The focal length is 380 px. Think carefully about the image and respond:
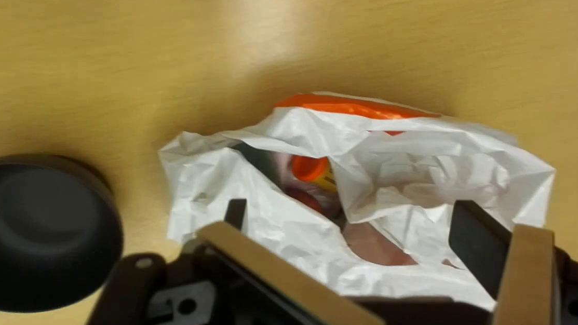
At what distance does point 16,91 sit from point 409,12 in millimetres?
404

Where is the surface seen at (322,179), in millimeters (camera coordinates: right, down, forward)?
(37, 19, 416)

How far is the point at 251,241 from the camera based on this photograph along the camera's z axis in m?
0.11

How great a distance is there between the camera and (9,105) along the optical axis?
0.36 meters

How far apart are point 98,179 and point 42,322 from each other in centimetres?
24.5

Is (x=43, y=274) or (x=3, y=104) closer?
(x=3, y=104)

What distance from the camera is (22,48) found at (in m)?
0.34

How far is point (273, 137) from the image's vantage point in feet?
1.11

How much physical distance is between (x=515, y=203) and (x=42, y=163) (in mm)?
445

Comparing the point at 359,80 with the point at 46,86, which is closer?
the point at 46,86

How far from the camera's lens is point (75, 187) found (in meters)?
0.39

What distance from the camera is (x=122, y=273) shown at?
96 mm

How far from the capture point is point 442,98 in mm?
471

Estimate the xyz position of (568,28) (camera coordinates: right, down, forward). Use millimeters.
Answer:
(339, -163, 471)

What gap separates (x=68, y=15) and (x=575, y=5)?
0.55m

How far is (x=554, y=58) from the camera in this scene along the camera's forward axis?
0.48m
